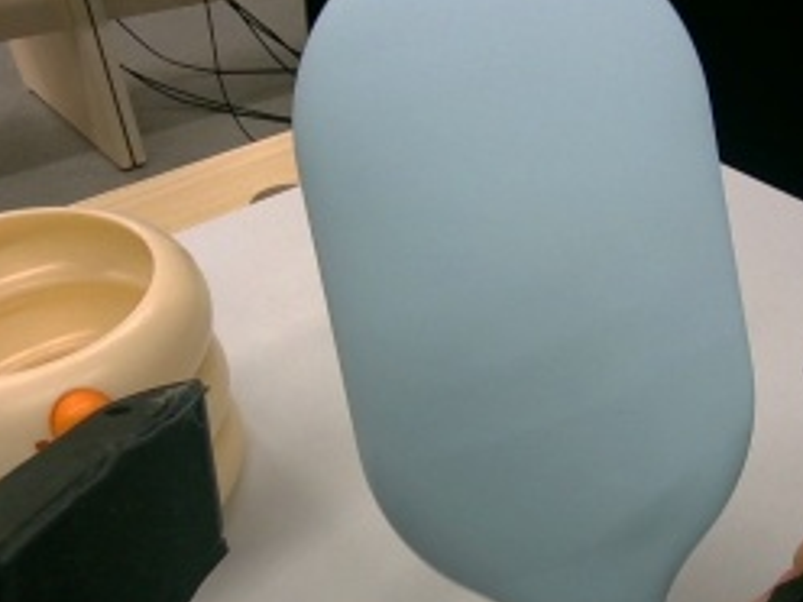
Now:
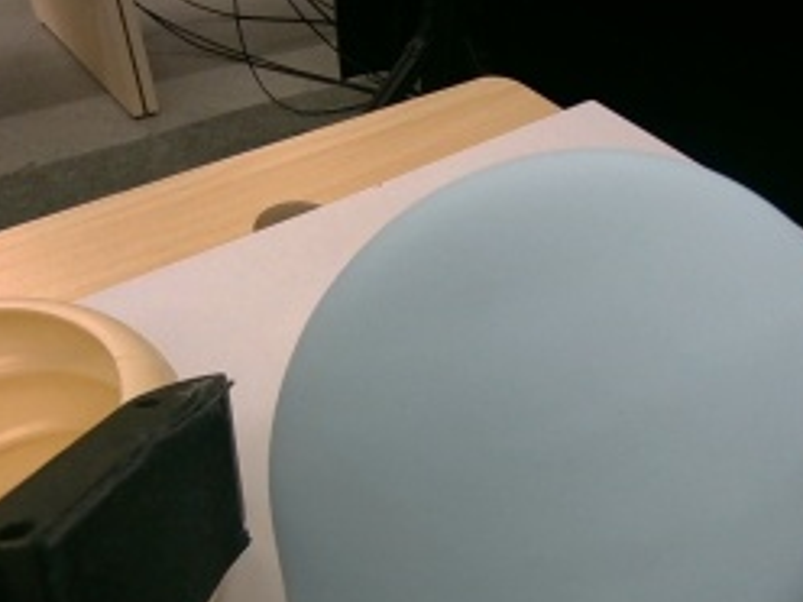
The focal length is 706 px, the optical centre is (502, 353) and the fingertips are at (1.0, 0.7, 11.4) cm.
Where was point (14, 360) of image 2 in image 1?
[65, 268]
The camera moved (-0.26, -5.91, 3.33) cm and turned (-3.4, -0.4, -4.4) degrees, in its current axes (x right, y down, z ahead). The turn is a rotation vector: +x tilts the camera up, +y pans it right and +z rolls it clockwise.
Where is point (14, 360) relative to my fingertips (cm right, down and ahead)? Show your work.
Match in image 1: (65, 268)
Lens distortion: small
With the camera's turn undone = (65, 268) rotated by (3.4, 0.4, 4.4) degrees = (77, 192)
Disparity in y = 192 - 360 = -168 px
Pixels from centre = 192 - 353 = -161 px
Depth = (focal length × move down - pixels from centre × move ahead) / disparity = (706 × (-5.91) - (-161) × 3.33) / (-168) = (-4172.46 - (-536.13)) / (-168) = -3636.33 / (-168) = 21.6 cm
Right of the camera ≈ -15.1 cm
Down from the camera ≈ 0.2 cm
Offset = (right, down, depth) - fingertips = (-15.1, 0.2, 21.6) - (1.0, 0.7, 11.4) = (-16.1, -0.5, 10.2) cm
Would closing now pinch that exact spot? no
